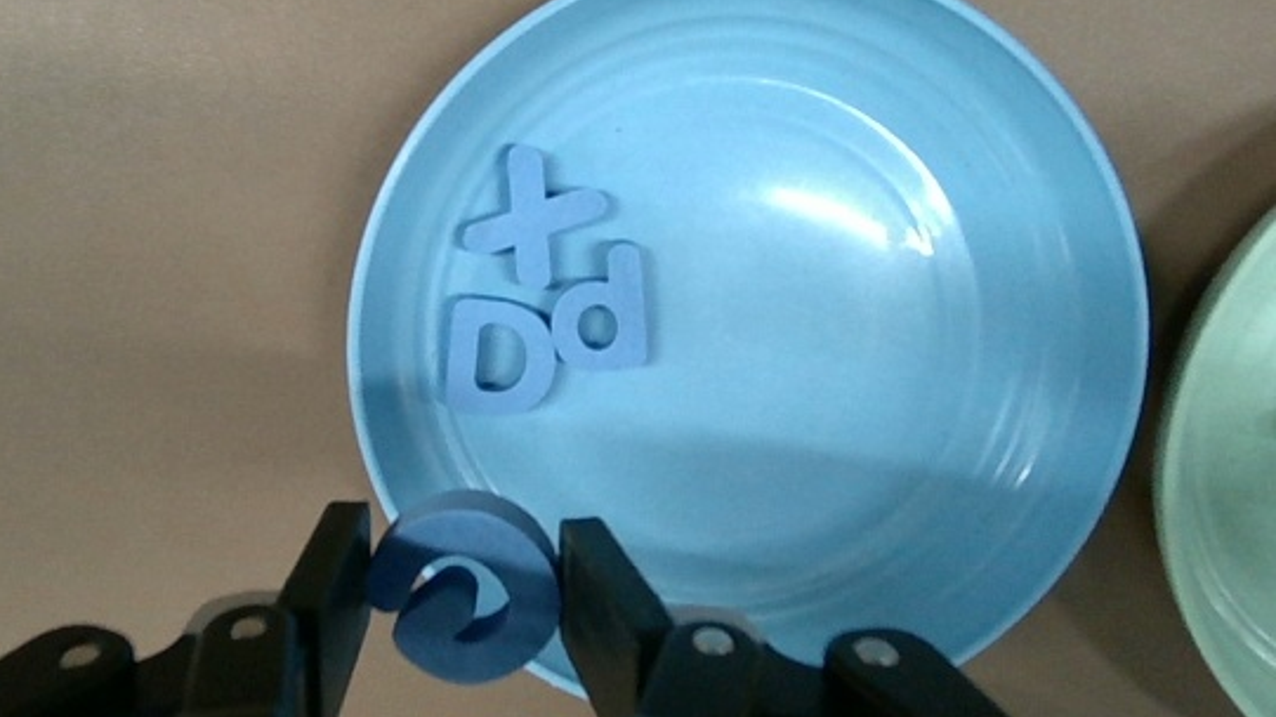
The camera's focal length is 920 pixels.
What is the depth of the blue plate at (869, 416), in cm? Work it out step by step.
True size ≈ 19.3 cm
Opposite edges: (399, 157), (1136, 416)
Apparent size = √((1136 − 399)² + (416 − 157)²) = 781 px
Distance = focal length × true size / apparent size = 920 × 19.3 / 781 = 22.7 cm
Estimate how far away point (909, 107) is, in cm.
23.6
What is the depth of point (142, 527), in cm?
26.0
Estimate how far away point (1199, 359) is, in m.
0.22
